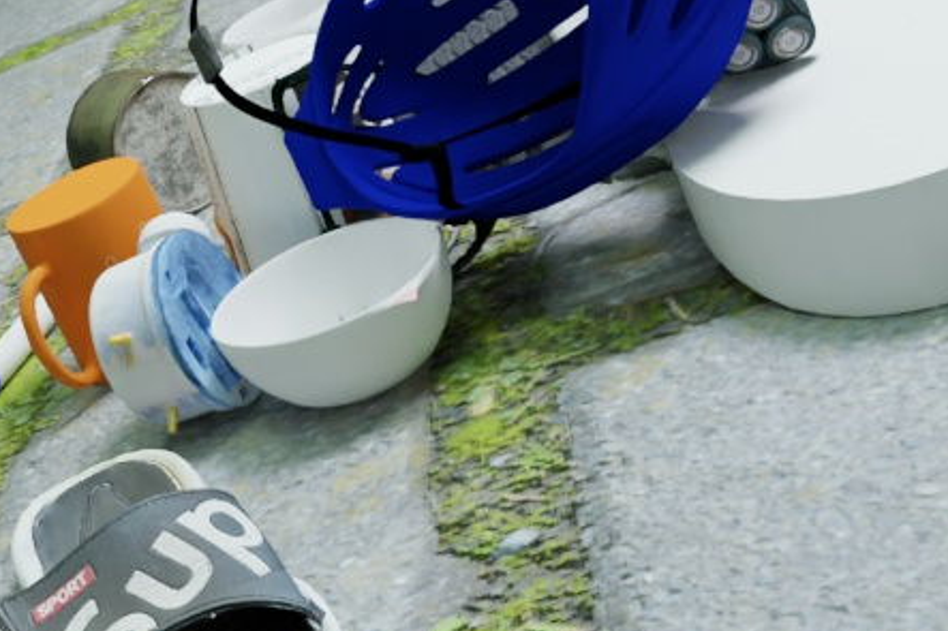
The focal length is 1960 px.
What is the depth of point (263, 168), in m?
0.952
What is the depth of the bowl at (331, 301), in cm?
90.3
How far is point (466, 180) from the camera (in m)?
0.951
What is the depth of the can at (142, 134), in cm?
124.4
